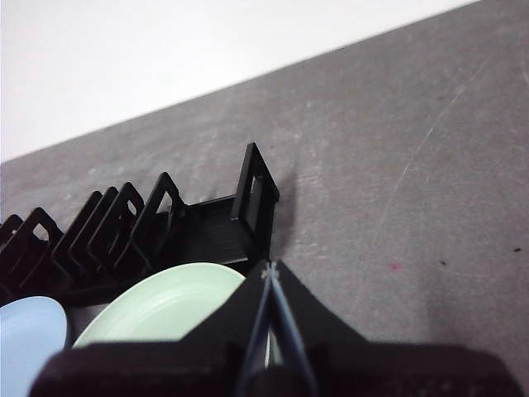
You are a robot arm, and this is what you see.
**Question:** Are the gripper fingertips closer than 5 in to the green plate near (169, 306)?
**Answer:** no

